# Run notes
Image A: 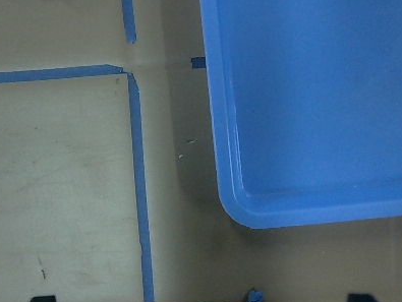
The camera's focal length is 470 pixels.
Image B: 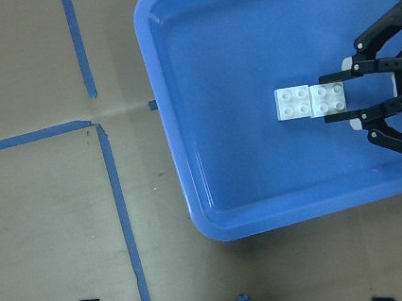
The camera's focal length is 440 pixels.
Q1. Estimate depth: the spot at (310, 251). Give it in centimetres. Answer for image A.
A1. 47.0cm.

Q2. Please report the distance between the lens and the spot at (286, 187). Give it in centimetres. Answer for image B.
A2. 47.0cm.

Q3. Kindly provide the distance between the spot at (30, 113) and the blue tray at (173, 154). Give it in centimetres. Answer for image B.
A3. 16.5cm.

